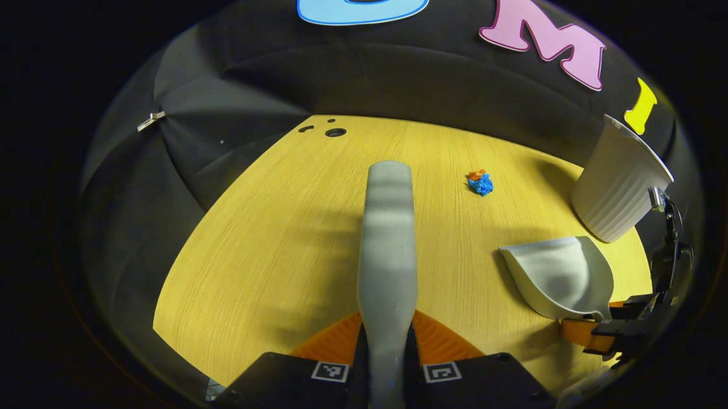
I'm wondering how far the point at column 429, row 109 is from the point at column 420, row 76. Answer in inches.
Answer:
roughly 4.6 in
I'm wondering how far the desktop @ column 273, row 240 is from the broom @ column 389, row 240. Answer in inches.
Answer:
roughly 8.7 in
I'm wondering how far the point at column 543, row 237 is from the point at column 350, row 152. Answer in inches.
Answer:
roughly 17.0 in
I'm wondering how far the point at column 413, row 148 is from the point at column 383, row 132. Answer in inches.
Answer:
roughly 4.4 in
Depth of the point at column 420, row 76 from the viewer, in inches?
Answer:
roughly 16.1 in
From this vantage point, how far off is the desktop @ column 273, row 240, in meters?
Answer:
roughly 0.282 m
